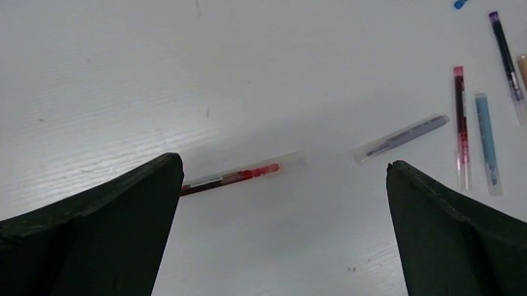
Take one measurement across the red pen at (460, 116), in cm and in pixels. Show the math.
Physical span ~ 13.9 cm
Opposite edges: (458, 66), (464, 189)
Span in the image = sqrt((464 - 458)**2 + (189 - 66)**2) = 123 px
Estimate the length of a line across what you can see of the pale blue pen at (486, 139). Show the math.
Physical span ~ 11.9 cm
Opposite edges: (479, 93), (496, 195)
Span in the image = sqrt((496 - 479)**2 + (195 - 93)**2) = 103 px
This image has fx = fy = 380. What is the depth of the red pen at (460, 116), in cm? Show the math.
Depth = focal length * physical span / span in the image = 380 * 13.9 / 123 = 42.9 cm
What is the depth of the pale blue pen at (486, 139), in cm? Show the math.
Depth = focal length * physical span / span in the image = 380 * 11.9 / 103 = 43.9 cm
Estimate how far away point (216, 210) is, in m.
0.353
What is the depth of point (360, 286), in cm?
38.2
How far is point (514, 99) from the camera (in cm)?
45.2
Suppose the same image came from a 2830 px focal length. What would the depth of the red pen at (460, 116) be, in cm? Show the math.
Depth = focal length * physical span / span in the image = 2830 * 13.9 / 123 = 319.8 cm
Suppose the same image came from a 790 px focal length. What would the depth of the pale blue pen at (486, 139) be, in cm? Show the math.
Depth = focal length * physical span / span in the image = 790 * 11.9 / 103 = 91.3 cm
